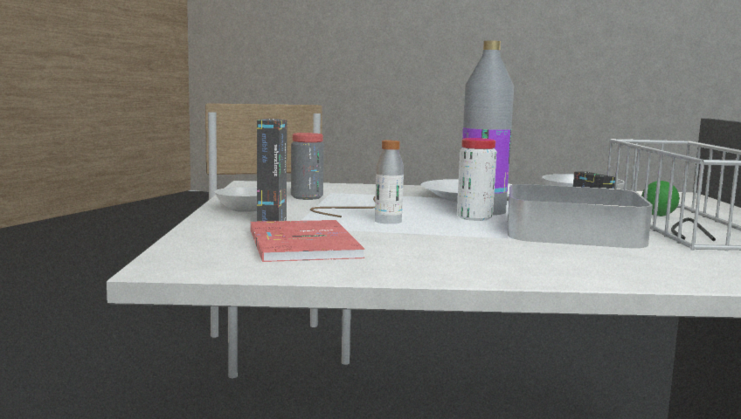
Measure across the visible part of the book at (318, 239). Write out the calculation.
Physical size ≈ 13.9 cm
Edges: (255, 241), (354, 238)
Apparent size = √((354 − 255)² + (241 − 238)²) = 99 px
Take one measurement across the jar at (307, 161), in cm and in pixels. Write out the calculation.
Physical size ≈ 13.0 cm
Edges: (307, 133), (307, 199)
Apparent size = 199 − 133 = 66 px
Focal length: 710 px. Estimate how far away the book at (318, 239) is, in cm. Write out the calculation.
Depth = focal length × physical size ÷ apparent size = 710 × 13.9 ÷ 99 = 99.7 cm
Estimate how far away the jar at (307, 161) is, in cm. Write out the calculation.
Depth = focal length × physical size ÷ apparent size = 710 × 13.0 ÷ 66 = 139.8 cm
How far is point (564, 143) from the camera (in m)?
4.631
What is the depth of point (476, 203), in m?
1.225
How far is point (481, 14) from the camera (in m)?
4.721
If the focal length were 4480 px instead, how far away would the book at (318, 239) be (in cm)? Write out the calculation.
Depth = focal length × physical size ÷ apparent size = 4480 × 13.9 ÷ 99 = 629.0 cm
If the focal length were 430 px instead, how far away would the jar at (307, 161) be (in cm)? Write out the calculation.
Depth = focal length × physical size ÷ apparent size = 430 × 13.0 ÷ 66 = 84.7 cm
